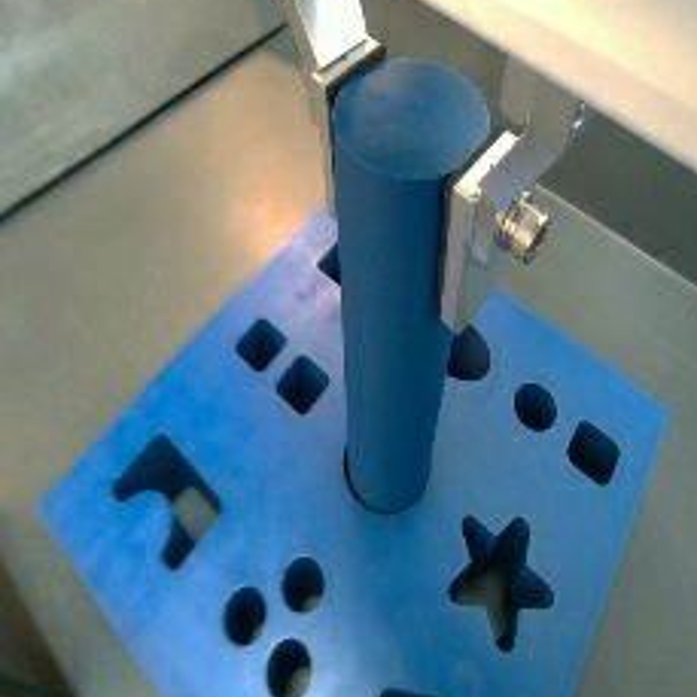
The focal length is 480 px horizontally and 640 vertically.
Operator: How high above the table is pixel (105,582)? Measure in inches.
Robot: 2.0
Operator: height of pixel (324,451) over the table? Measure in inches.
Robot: 2.0
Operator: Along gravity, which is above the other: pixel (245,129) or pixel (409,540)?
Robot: pixel (409,540)
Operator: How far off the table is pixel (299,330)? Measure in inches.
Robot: 1.9
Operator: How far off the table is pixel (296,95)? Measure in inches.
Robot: 0.0
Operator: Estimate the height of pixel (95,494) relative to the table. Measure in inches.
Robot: 2.0
